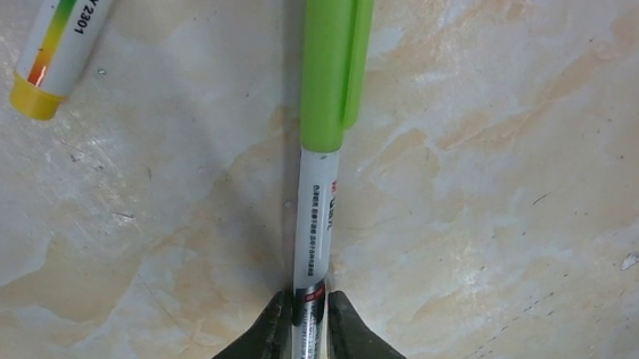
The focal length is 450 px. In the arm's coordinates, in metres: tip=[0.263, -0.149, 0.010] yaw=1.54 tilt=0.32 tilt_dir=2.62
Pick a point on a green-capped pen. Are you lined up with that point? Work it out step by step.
Green-capped pen: at (339, 7)
Going straight down, the gripper lands at: (311, 303)
Offset right in the image ≈ 0.004 m
Offset up in the image ≈ 0.089 m
Image right, in the arm's axes = (cos(yaw), sin(yaw)) = (cos(1.54), sin(1.54)) = (0.031, 1.000)
Image up, in the arm's axes = (-sin(yaw), cos(yaw)) = (-1.000, 0.031)
Move = offset right × image right + offset up × image up = 0.004 × (0.031, 1.000) + 0.089 × (-1.000, 0.031) = (-0.089, 0.007) m
Goal = tip + move = (0.263, -0.149) + (-0.089, 0.007) = (0.174, -0.142) m
Length of the move = √((-0.089)² + 0.007²) = 0.089 m
Lined up (within 0.02 m)? 0.089 ≥ 0.02, so no
